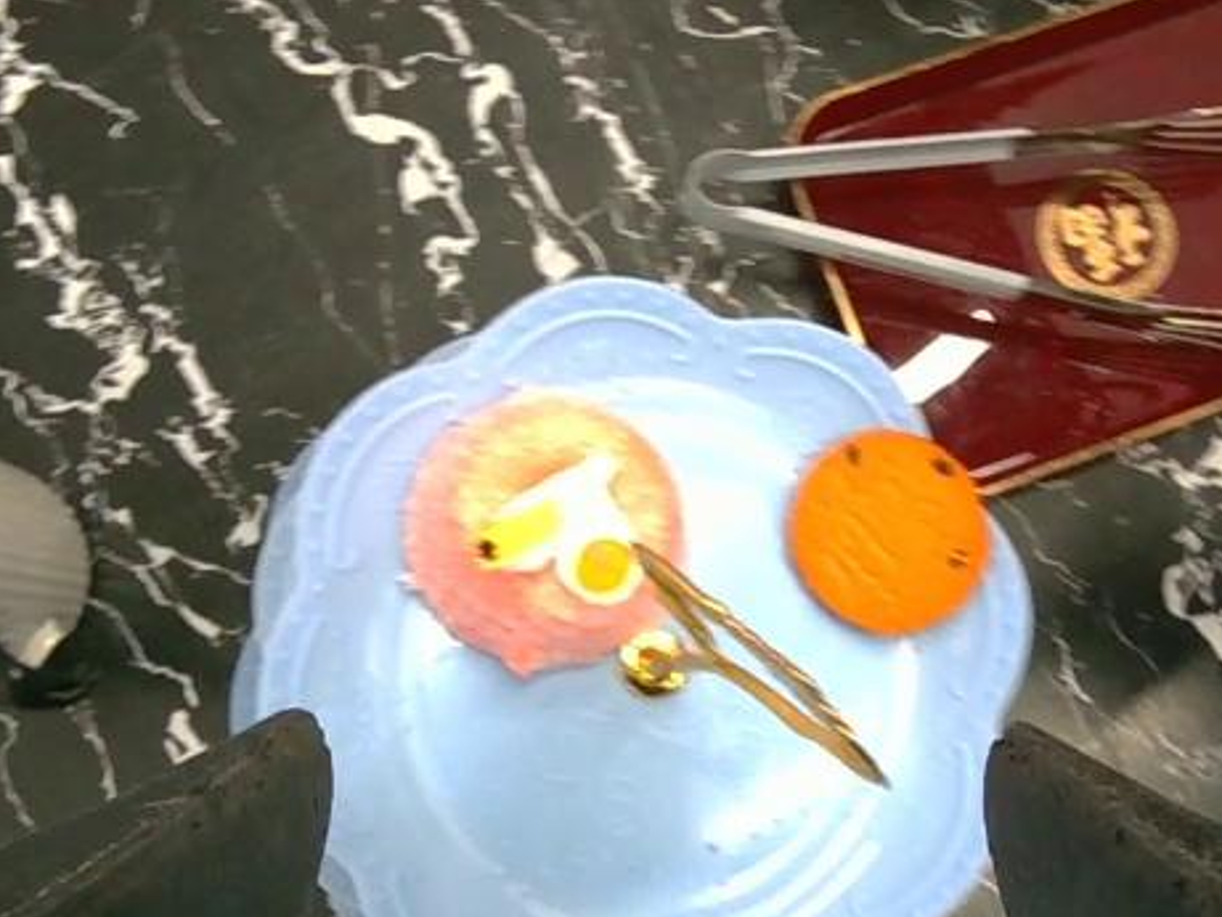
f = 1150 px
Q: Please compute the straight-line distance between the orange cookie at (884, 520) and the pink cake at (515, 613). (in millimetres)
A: about 80 mm
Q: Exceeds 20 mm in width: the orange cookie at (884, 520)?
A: yes
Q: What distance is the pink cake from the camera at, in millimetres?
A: about 212 mm
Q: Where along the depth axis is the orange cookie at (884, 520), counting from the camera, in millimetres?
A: about 240 mm
